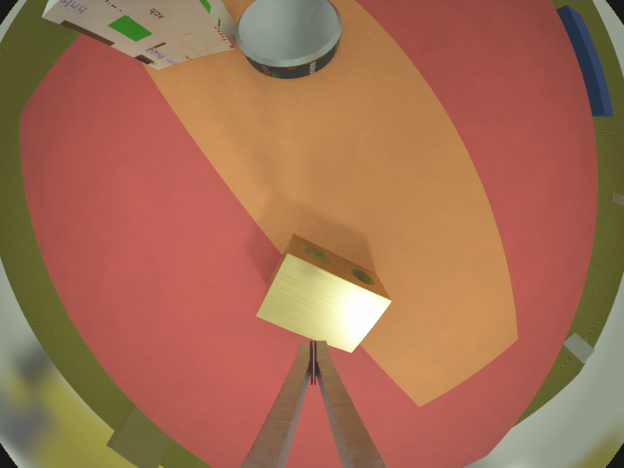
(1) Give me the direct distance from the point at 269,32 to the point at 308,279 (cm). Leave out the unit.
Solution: 19.1
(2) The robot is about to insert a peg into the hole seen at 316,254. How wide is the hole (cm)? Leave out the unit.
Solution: 2.5
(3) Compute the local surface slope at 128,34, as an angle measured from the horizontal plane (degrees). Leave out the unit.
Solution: 90
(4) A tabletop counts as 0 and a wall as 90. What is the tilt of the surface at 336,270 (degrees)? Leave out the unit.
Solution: 89
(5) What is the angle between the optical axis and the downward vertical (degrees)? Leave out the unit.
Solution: 16
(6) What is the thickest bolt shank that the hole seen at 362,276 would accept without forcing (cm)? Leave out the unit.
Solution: 2.5
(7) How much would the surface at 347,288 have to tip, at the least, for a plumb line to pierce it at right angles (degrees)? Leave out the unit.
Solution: 0
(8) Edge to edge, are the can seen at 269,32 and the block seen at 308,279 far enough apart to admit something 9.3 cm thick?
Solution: yes
